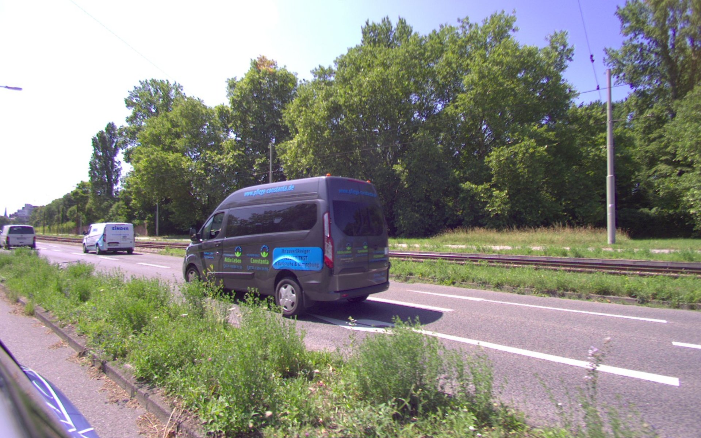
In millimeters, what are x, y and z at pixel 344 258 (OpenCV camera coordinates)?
(-4, 576, 5315)

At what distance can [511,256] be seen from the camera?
55.2ft

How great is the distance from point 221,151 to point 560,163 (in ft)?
131

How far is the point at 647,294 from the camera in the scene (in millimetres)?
7628

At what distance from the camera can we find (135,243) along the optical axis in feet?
72.6

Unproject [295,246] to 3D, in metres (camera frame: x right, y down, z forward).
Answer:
(-0.80, 0.46, 5.95)

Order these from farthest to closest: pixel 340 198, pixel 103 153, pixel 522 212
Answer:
pixel 103 153, pixel 522 212, pixel 340 198

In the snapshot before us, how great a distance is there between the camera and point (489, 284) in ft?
31.8

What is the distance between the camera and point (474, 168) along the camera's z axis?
34513mm

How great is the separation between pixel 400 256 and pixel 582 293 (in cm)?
575

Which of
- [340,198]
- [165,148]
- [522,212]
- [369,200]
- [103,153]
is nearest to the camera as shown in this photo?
[369,200]

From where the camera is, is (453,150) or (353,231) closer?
(353,231)

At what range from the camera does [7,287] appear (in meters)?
8.66

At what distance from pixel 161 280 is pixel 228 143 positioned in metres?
40.9

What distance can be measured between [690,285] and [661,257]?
802 cm

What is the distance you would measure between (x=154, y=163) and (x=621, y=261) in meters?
48.3

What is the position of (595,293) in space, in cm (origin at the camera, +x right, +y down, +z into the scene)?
(558, 165, 813)

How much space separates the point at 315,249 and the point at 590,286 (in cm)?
675

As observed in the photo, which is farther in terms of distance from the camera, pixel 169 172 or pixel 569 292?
pixel 169 172

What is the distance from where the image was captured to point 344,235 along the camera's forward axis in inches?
210

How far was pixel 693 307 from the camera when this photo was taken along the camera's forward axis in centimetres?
707

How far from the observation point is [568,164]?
3508 cm

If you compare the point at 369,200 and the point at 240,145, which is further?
the point at 240,145
